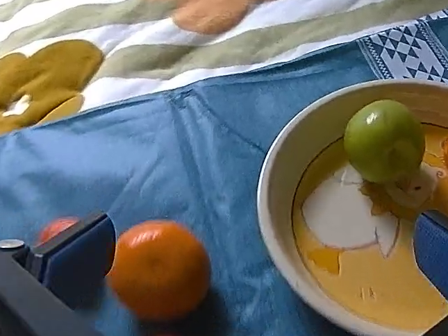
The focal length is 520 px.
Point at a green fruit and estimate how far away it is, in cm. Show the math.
Position in the image: (383, 139)
Edges: (347, 155), (422, 127)
Apparent span = sqrt((422 - 347)^2 + (155 - 127)^2) = 80 px
Actual span: about 5.1 cm
Depth = focal length * actual span / apparent span = 520 * 5.1 / 80 = 33.1 cm
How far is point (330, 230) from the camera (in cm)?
31.6
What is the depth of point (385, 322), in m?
0.267
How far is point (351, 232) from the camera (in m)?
0.314
